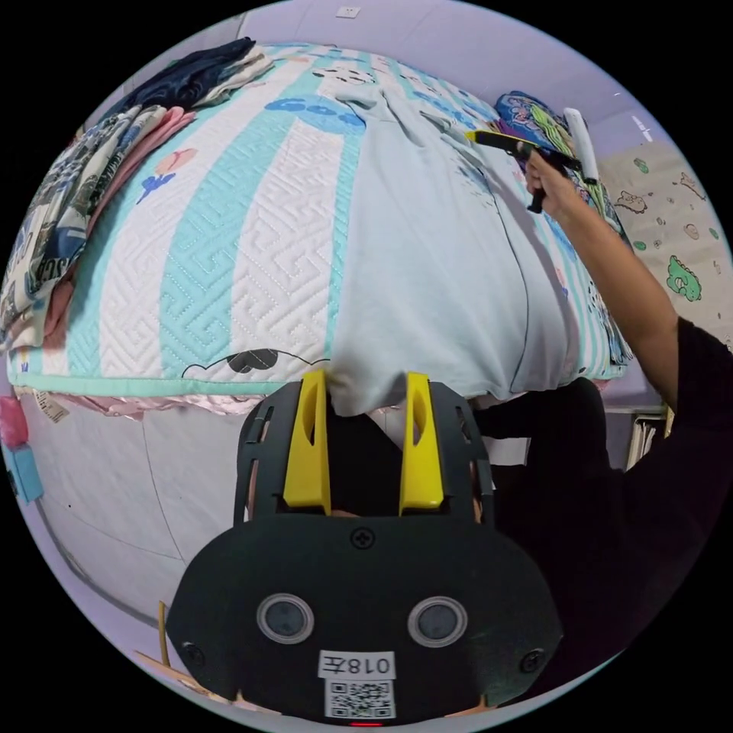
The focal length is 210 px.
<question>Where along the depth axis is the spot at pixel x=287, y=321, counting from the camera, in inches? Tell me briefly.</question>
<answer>From the viewpoint of this photo, the spot at pixel x=287, y=321 is 5.5 in away.</answer>
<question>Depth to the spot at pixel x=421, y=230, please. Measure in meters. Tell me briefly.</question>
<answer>Seen from the camera, the spot at pixel x=421, y=230 lies at a depth of 0.166 m.</answer>
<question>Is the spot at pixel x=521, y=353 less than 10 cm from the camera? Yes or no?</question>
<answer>No</answer>
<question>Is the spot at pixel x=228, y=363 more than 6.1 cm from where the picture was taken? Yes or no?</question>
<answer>Yes</answer>
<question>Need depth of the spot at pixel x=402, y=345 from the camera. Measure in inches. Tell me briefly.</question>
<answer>The camera is separated from the spot at pixel x=402, y=345 by 6.9 in.</answer>
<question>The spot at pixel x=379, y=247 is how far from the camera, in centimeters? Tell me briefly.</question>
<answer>The distance between the lens and the spot at pixel x=379, y=247 is 15.3 cm.</answer>
